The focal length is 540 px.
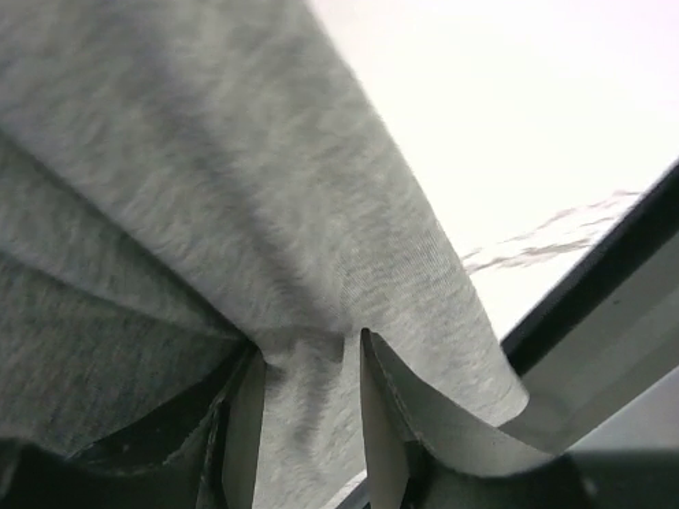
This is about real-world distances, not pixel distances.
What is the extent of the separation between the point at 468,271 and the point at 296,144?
7.8 cm

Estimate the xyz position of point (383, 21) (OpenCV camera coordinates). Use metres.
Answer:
(0.008, -0.041, 0.096)

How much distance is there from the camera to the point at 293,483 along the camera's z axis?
0.645 feet

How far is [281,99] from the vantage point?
99mm

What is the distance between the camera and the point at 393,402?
93mm

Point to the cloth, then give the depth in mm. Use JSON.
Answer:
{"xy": [143, 152], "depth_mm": 94}

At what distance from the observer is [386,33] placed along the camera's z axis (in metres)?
0.098

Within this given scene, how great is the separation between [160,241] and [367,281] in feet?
0.179

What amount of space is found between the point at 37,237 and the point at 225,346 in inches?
2.11

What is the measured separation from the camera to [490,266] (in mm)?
165

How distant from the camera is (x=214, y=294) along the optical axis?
12.0 centimetres

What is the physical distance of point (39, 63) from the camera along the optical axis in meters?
0.080

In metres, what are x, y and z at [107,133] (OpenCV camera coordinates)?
(-0.039, -0.021, 0.090)

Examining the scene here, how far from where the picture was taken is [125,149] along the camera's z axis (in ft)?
0.304

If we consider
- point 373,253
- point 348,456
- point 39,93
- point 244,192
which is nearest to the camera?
point 39,93

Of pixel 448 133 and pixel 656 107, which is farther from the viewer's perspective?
pixel 656 107

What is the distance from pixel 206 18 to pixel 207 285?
56 mm

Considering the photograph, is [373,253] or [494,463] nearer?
[494,463]
